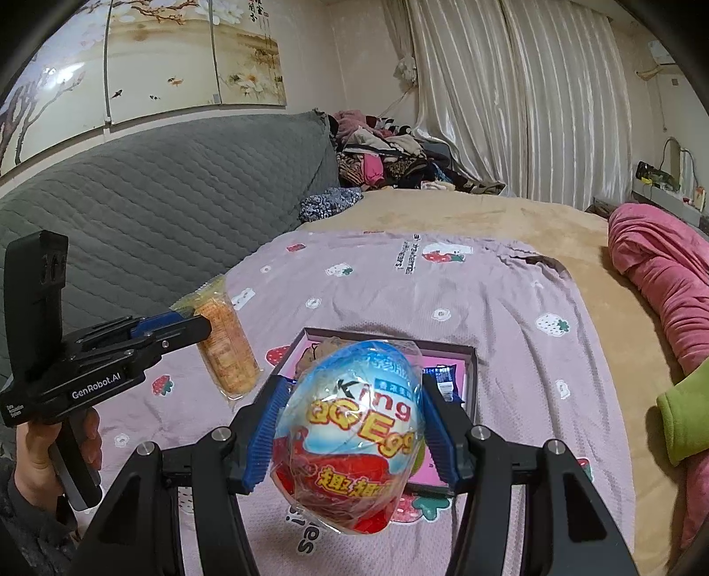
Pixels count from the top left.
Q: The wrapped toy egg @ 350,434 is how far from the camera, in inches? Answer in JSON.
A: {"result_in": 2.9}
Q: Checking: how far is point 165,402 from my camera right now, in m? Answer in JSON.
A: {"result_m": 0.391}
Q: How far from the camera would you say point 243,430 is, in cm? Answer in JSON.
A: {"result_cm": 7.8}
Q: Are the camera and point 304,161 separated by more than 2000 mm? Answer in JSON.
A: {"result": false}
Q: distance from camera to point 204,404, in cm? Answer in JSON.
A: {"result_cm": 39.4}
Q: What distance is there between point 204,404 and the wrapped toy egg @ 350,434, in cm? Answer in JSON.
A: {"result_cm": 42.6}
